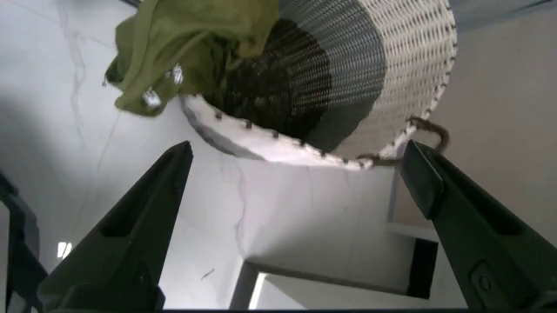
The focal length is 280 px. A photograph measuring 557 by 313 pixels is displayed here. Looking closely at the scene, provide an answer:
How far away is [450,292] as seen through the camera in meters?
0.98

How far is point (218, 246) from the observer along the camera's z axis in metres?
0.72

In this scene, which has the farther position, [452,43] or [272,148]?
[452,43]

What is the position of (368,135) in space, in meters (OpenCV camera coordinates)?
(0.163, -0.033, 0.490)

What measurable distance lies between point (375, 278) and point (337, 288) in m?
0.33

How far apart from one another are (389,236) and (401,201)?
0.14 m

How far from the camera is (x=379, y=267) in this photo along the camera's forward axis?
40.82 inches

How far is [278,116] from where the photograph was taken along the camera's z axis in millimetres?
806

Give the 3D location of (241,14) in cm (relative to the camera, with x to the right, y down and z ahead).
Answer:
(-3.2, -13.0, 25.9)

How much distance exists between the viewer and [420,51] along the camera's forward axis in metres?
0.57

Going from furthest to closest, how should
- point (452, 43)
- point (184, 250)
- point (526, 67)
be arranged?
1. point (526, 67)
2. point (184, 250)
3. point (452, 43)

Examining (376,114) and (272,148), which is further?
(376,114)

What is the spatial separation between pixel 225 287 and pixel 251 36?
2.127ft

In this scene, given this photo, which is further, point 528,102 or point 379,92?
point 528,102

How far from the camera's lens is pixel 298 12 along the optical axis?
24.05 inches

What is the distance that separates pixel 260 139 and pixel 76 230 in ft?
1.61

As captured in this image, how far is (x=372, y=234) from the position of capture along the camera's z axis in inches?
40.26

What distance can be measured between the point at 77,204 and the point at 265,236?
0.46 m

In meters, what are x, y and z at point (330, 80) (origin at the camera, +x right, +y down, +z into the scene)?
(0.144, -0.195, 0.739)

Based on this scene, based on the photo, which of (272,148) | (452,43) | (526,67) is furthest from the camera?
(526,67)

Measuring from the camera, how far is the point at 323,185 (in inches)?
35.84

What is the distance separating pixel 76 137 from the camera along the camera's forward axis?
57.2 centimetres

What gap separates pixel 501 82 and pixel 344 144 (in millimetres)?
757
